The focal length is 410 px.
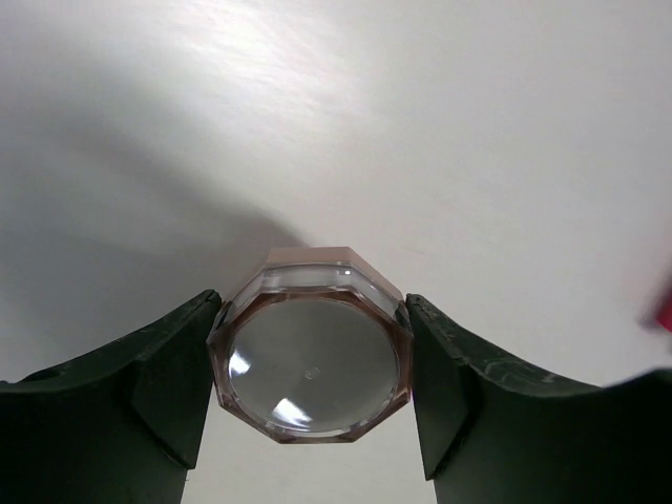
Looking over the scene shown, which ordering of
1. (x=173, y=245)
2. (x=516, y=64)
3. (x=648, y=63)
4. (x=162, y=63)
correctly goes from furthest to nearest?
(x=648, y=63) > (x=516, y=64) > (x=173, y=245) > (x=162, y=63)

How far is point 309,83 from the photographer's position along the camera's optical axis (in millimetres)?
167

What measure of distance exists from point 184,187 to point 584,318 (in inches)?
11.93

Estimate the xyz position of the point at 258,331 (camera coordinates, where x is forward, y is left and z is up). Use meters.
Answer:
(0.118, 0.020, -0.022)

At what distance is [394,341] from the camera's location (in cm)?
12.1

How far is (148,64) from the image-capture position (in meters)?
0.14

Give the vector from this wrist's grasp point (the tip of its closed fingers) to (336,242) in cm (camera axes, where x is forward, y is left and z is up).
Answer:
(5.1, -0.9, 2.4)

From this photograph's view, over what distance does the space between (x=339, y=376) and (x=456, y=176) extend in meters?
0.14

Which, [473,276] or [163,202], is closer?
[163,202]

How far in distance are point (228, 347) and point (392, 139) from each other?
123mm

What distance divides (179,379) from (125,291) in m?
0.08

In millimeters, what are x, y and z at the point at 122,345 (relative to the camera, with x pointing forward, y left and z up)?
(93, 47, -20)

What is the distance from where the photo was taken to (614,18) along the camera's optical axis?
0.701 feet

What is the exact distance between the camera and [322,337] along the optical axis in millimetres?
119

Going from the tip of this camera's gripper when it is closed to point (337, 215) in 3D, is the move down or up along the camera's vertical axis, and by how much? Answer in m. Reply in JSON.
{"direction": "up", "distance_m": 0.036}

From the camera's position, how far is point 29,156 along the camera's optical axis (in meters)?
0.14

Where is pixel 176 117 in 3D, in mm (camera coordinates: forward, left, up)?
(154, 57, 52)

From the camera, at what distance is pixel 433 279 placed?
23.6cm

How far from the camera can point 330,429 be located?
0.417 ft

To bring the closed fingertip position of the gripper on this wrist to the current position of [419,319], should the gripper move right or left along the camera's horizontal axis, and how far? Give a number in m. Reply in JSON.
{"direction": "right", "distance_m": 0.032}

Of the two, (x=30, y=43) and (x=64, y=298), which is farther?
(x=64, y=298)

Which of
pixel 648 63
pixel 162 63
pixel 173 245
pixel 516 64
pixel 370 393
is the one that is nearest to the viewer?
pixel 370 393

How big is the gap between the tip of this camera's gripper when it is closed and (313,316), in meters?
0.03

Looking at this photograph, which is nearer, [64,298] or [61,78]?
[61,78]

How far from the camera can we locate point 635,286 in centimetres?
32.2

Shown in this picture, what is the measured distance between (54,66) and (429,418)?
0.16 m

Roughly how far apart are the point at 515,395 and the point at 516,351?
264 millimetres
